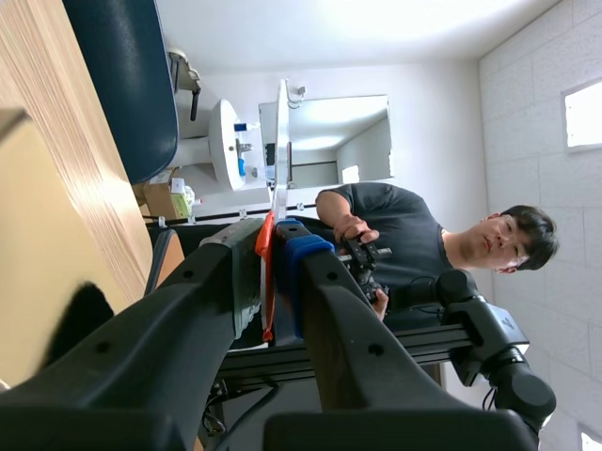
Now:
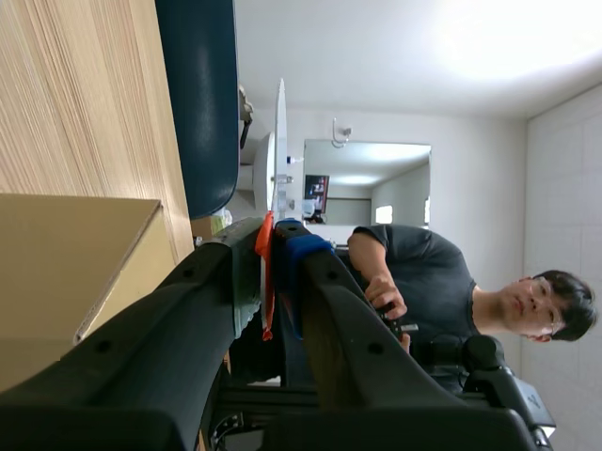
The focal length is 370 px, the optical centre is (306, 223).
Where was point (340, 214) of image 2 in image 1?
[308, 180]
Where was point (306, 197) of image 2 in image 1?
[268, 164]
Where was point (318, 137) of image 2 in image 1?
[272, 100]
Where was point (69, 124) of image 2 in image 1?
out of view
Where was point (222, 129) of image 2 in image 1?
[151, 79]
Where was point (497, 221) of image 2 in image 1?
[458, 164]
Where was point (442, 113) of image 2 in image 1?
[394, 61]
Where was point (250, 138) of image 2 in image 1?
[201, 109]
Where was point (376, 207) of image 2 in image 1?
[342, 168]
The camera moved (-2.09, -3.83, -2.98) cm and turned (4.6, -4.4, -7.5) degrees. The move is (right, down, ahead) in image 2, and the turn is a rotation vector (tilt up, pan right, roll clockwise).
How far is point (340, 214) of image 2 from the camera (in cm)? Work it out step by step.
Same point in image 1: (308, 180)
Lens distortion: small
Without the rotation = (308, 180) rotated by (-4.6, 4.4, 7.5) degrees = (340, 212)
Disparity in y = 212 − 214 = -2 px, too small to triangulate
Depth ≈ 307.9 cm
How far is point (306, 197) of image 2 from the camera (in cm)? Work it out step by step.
Same point in image 1: (268, 164)
Lens distortion: small
Without the rotation = (268, 164) rotated by (-4.6, 4.4, 7.5) degrees = (303, 192)
Disparity in y = 192 − 197 = -5 px, too small to triangulate
Depth ≈ 281.4 cm
